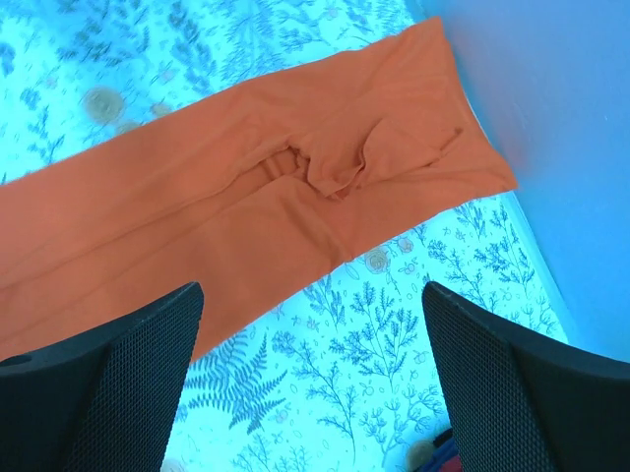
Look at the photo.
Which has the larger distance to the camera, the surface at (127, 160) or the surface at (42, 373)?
surface at (127, 160)
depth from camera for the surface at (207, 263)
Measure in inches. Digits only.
15.0
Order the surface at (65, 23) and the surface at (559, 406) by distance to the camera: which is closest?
surface at (559, 406)
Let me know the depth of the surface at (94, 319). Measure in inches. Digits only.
14.0
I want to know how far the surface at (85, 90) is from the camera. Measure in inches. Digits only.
14.8
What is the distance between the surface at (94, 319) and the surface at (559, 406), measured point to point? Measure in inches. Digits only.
15.1
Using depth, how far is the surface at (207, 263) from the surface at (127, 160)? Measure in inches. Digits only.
4.9
